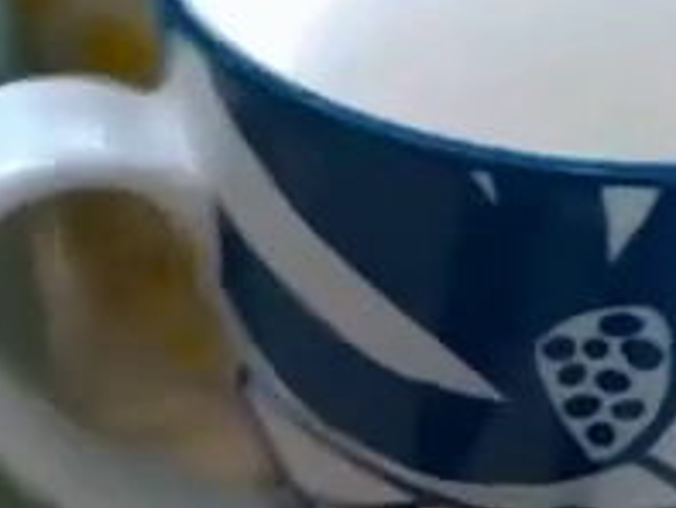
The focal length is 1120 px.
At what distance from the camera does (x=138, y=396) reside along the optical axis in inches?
7.87

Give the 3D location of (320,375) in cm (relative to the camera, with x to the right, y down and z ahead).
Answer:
(-0.1, 1.2, 10.8)

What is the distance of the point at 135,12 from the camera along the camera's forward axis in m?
0.15

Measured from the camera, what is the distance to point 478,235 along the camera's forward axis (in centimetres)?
8.8

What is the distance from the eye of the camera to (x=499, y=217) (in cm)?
8.7

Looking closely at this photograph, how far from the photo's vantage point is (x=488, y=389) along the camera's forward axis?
0.10 meters

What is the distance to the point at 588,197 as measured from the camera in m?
0.08

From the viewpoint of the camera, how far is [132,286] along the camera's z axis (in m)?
0.19

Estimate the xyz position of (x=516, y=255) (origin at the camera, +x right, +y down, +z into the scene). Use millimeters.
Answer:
(14, 0, 88)

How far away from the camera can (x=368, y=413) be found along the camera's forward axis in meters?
0.11

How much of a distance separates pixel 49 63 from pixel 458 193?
86 mm

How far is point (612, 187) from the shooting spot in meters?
0.08

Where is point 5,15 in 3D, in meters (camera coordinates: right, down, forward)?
(-0.038, -0.027, 0.132)
